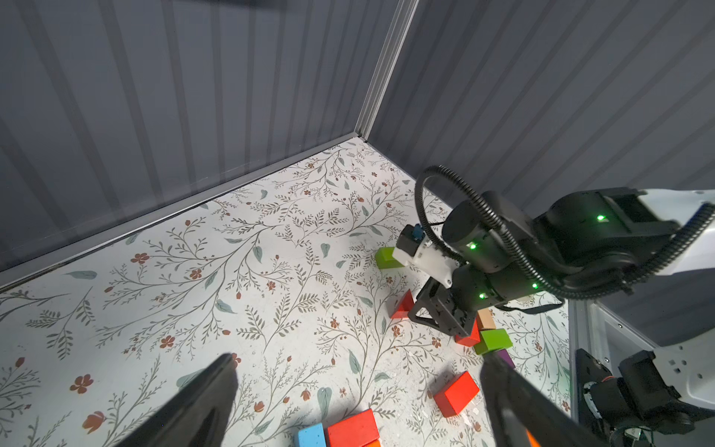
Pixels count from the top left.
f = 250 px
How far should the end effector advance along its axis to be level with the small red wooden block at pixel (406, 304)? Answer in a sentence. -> Measured along the approach axis, the fingertips are short of the small red wooden block at pixel (406, 304) by 25.5 centimetres.
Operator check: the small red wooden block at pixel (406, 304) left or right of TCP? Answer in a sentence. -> Measured against the claw, the small red wooden block at pixel (406, 304) lies right.
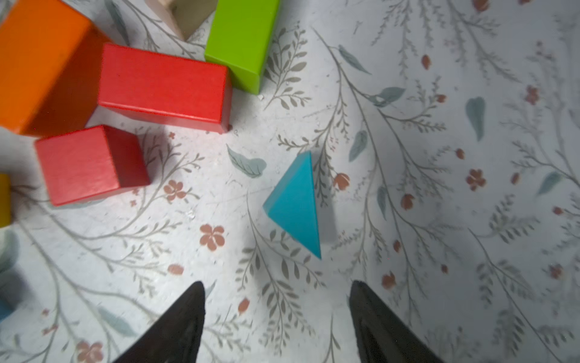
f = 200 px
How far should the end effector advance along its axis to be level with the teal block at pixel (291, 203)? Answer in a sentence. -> Measured along the approach axis, the fingertips are short of the teal block at pixel (291, 203) by 2.8 centimetres.
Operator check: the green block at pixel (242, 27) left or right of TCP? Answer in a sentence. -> Measured against the claw, the green block at pixel (242, 27) lies left.
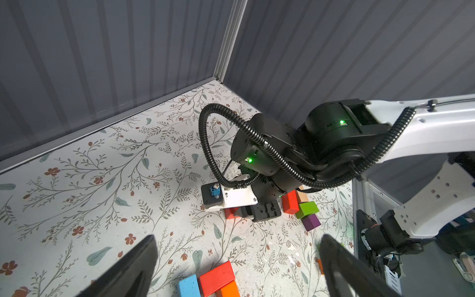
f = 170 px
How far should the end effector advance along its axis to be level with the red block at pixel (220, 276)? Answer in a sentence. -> Measured along the approach axis, the fingertips are short of the red block at pixel (220, 276) by 9.9 centimetres.
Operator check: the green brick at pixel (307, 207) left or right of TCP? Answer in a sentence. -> Measured against the claw, the green brick at pixel (307, 207) lies right.
